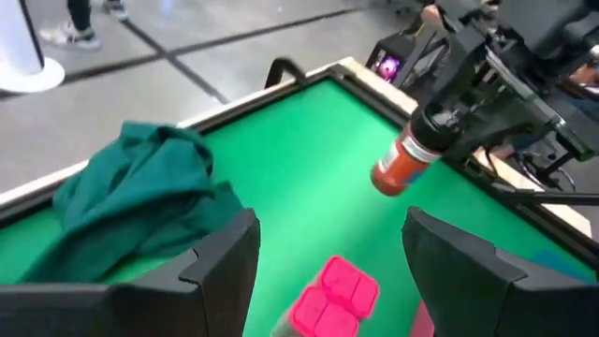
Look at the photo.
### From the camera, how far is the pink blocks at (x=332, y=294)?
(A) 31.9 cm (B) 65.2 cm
(A)

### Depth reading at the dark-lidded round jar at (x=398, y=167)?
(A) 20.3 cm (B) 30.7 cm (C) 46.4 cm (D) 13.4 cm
(B)

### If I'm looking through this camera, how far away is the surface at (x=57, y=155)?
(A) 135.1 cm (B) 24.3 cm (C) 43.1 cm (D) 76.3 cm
(A)

